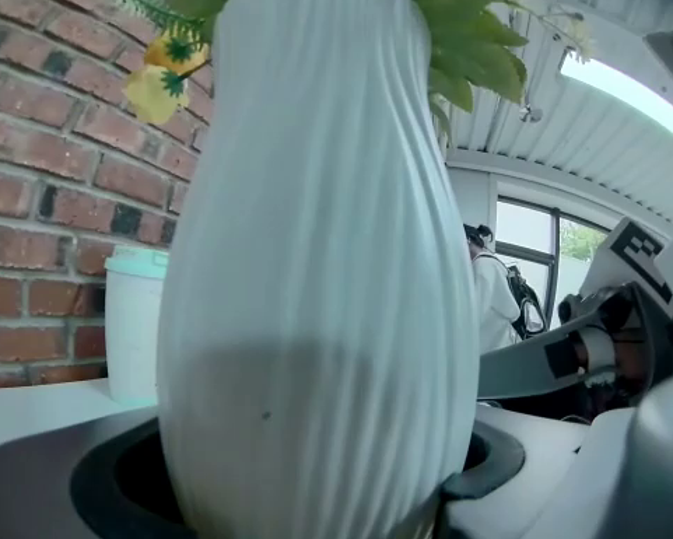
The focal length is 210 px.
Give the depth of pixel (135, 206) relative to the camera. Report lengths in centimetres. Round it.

23

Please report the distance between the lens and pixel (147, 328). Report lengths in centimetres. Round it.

18

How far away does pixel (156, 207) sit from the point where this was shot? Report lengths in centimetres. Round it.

26

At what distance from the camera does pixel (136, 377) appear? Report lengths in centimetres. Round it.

17

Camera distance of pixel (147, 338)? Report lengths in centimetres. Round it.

18

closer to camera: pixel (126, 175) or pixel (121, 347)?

pixel (121, 347)

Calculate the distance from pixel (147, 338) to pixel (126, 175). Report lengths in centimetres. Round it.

23

